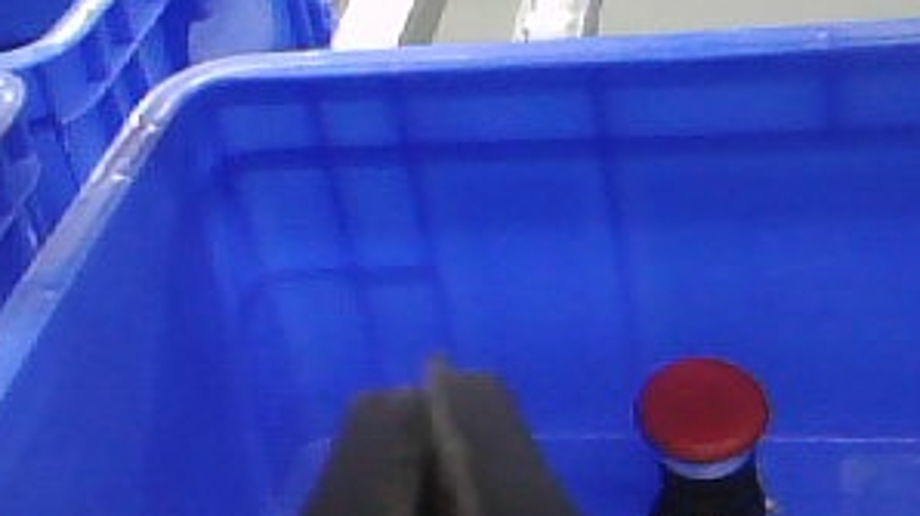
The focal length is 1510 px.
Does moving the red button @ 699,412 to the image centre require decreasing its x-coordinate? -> yes
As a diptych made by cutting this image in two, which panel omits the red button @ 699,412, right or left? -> left
